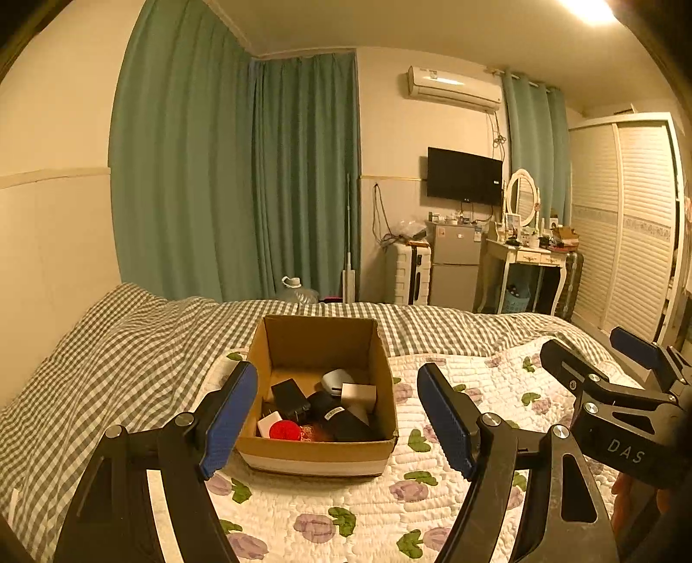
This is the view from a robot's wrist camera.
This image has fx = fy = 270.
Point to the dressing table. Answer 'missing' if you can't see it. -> (528,260)
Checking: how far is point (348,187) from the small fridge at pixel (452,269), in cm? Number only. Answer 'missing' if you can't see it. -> 110.3
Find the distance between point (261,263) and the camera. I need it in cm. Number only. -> 234.2
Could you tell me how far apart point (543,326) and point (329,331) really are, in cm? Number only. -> 60.7
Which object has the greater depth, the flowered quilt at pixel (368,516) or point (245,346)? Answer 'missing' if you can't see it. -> point (245,346)
